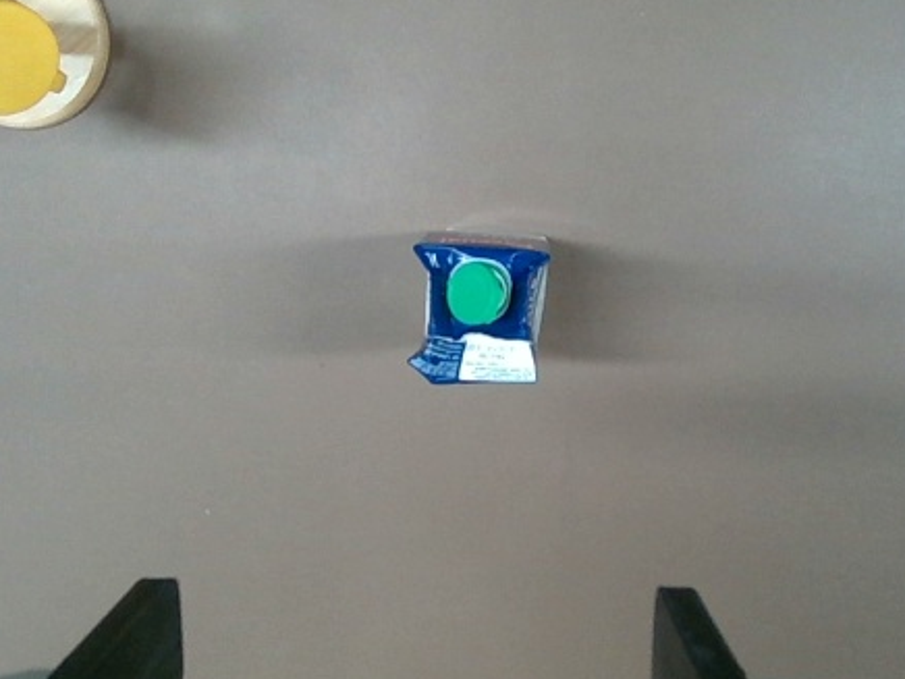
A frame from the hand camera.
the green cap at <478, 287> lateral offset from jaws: 1.4 cm right
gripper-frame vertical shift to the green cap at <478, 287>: 6.1 cm up
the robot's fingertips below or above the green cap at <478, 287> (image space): below
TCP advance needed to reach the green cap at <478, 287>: 24.1 cm
